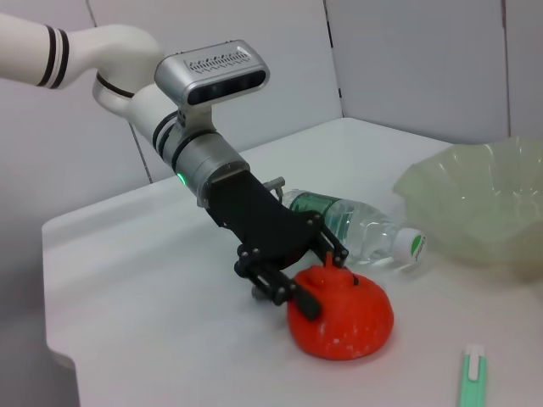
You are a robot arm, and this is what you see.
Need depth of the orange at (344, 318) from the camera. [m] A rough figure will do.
0.39 m
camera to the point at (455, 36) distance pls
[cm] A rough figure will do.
71 cm
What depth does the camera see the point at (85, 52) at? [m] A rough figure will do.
0.51 m
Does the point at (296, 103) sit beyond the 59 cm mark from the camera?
yes
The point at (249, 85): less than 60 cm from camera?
yes
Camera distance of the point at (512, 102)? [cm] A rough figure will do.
66 cm
